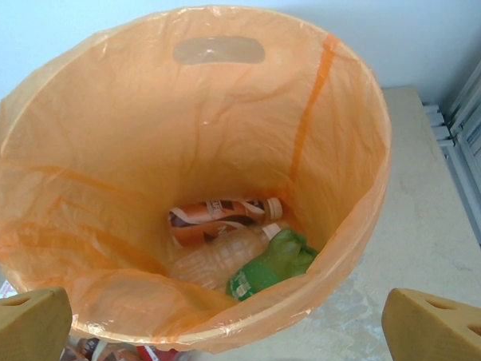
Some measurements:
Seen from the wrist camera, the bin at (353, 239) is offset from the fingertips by six centimetres right.
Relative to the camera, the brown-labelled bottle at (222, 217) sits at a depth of forty-four centimetres.
